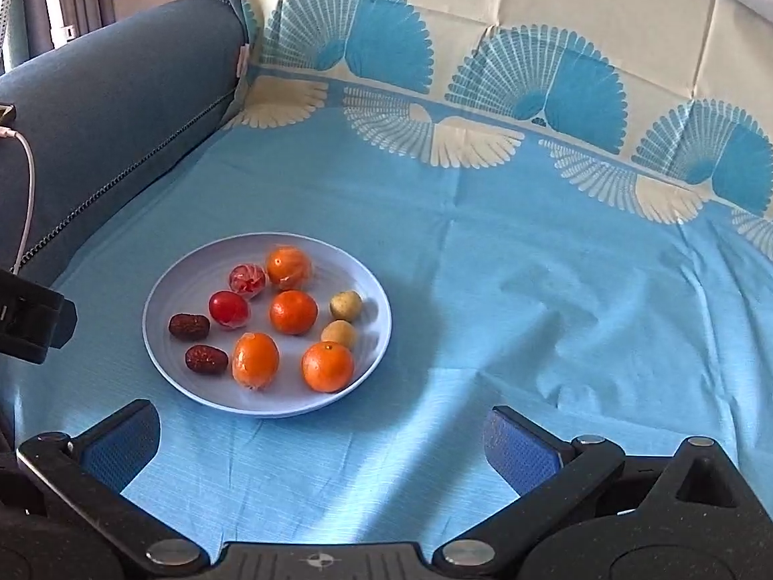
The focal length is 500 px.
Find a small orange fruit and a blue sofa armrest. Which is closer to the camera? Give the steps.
Small orange fruit: pixel (253, 361), depth: about 35.8 cm
Blue sofa armrest: pixel (112, 108), depth: about 48.8 cm
Comparison: 35.8 < 48.8
Closer: small orange fruit
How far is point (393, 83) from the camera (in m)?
0.708
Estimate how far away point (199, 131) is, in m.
0.665
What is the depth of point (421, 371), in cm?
38.9
